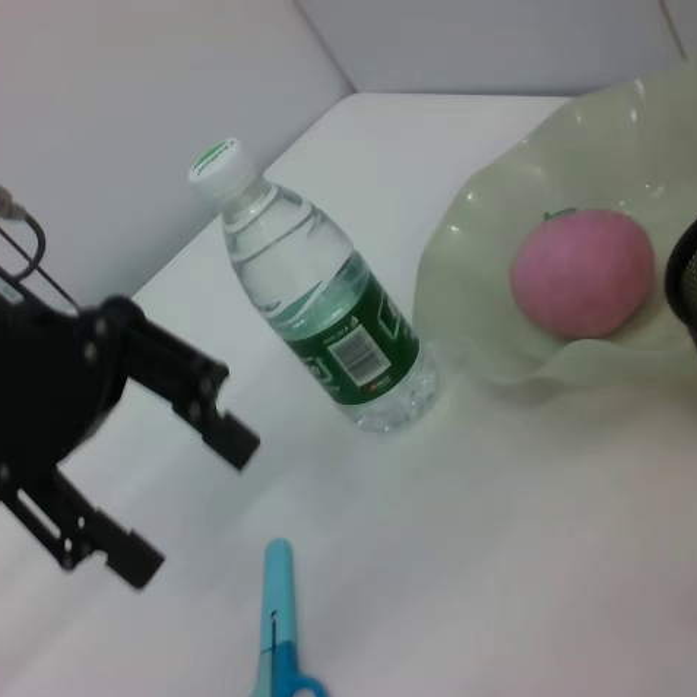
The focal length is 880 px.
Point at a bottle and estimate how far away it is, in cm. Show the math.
Location: (323, 311)
Edge pixels: (212, 149), (409, 421)
Size in the image = sqrt((409 - 212)^2 + (421 - 149)^2) = 336 px
Actual size ≈ 17.9 cm
Distance = focal length * actual size / size in the image = 880 * 17.9 / 336 = 46.9 cm
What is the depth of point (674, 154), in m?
0.479
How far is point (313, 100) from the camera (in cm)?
88.5
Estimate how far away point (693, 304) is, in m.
0.301
